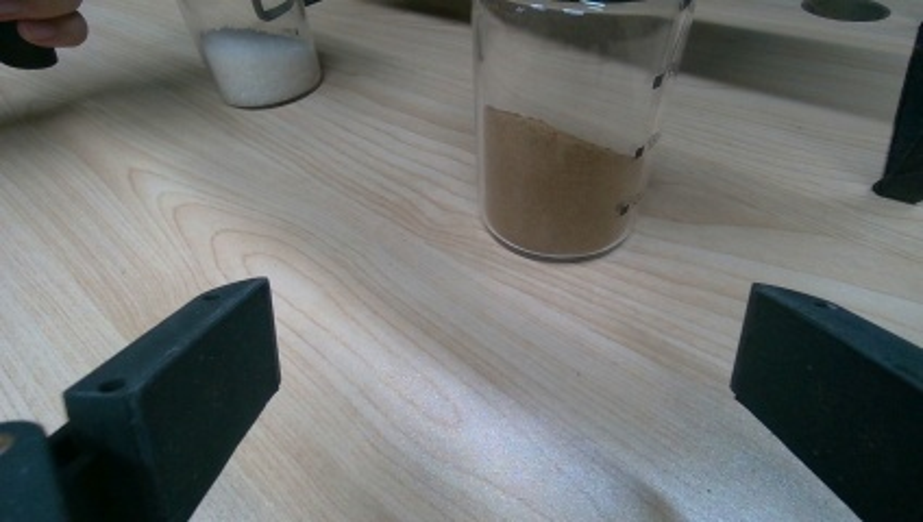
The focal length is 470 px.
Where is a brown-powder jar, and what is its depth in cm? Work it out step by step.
Position in the image: (571, 131)
Edges: (477, 130), (658, 130)
Span in pixels = 658 - 477 = 181 px
Actual span ≈ 4.6 cm
Depth = focal length * actual span / span in pixels = 470 * 4.6 / 181 = 11.9 cm
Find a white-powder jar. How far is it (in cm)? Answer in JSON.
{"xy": [255, 51], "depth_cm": 19.7}
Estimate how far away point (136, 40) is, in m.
0.281
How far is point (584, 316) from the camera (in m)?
0.123
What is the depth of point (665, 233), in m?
0.142
